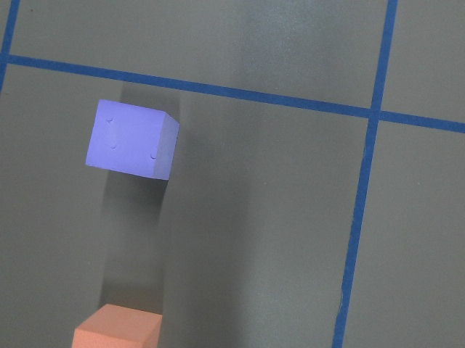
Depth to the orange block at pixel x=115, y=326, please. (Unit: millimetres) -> That's 302 millimetres.
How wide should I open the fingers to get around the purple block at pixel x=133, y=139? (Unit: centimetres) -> Maybe 7.6 centimetres.
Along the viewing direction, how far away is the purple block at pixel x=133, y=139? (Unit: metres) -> 0.291 metres, roughly.
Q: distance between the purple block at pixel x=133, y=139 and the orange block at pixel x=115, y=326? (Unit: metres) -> I get 0.170 metres.
